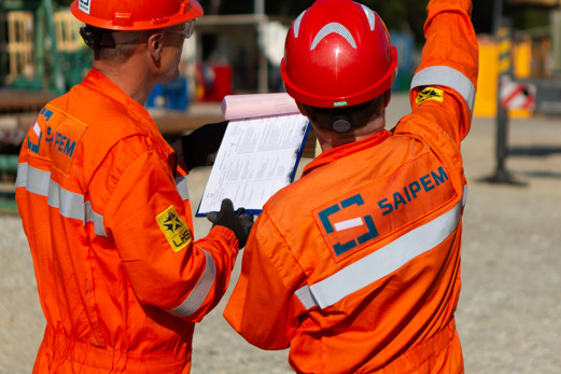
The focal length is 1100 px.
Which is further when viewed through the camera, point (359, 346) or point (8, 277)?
point (8, 277)

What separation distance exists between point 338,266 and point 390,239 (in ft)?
0.44

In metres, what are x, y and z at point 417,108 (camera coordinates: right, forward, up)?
(0.33, 2.69, 0.19)

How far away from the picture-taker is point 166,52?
2801mm

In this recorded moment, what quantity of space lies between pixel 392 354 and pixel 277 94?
87 centimetres

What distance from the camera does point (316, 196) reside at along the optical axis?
2.40m

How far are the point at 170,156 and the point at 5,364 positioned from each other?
12.1 ft

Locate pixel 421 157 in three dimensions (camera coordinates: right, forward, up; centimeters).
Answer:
(32, 249, 7)

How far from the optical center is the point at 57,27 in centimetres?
1907

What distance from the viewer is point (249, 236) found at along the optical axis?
2539mm

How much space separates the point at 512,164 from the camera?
16.1 meters

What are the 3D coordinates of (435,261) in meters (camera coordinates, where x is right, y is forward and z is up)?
(0.35, 2.50, -0.17)

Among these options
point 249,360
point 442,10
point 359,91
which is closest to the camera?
point 359,91

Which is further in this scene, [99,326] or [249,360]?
[249,360]

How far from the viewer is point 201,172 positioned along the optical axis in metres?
13.4

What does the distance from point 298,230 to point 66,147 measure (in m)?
0.65

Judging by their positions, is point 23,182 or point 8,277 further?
point 8,277

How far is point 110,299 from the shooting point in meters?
2.63

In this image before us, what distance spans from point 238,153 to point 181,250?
1.60 ft

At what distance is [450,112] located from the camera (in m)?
2.68

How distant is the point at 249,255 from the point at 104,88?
0.61 m

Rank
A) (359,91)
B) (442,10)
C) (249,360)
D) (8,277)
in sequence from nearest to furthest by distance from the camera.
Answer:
(359,91) < (442,10) < (249,360) < (8,277)

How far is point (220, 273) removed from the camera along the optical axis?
265cm
